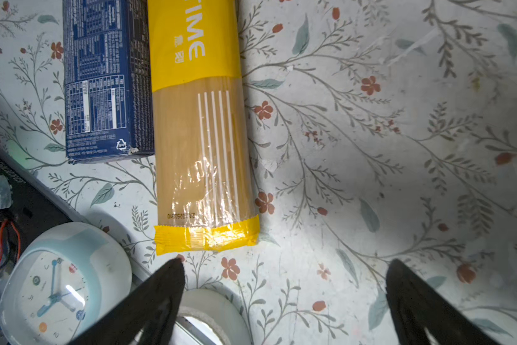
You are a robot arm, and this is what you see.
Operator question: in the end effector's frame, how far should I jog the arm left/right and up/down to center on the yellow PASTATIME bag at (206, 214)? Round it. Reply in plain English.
In the gripper's frame, pointing the fingers straight at the yellow PASTATIME bag at (206, 214) calls for a shift of 6 centimeters to the left and 3 centimeters down.

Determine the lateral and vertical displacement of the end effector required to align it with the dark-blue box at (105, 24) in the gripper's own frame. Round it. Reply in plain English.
You point straight at the dark-blue box after moving 15 centimeters to the left and 10 centimeters up.

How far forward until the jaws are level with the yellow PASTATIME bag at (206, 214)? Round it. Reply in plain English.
Moving straight along its axis, the tool tip reaches the level of the yellow PASTATIME bag after 6 centimeters.

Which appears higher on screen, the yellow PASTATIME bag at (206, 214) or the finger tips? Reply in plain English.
The yellow PASTATIME bag at (206, 214) is higher in the image.

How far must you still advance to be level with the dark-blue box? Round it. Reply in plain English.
Depth-wise, along the approach, the dark-blue box lies in front of the fingers by 14 centimeters.

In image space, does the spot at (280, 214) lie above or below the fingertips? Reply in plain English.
In the camera image, the spot at (280, 214) is above the fingertips.

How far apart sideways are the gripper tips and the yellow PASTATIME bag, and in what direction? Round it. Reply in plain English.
The sideways correction needed to align the end effector with the yellow PASTATIME bag is 6 centimeters to the left.

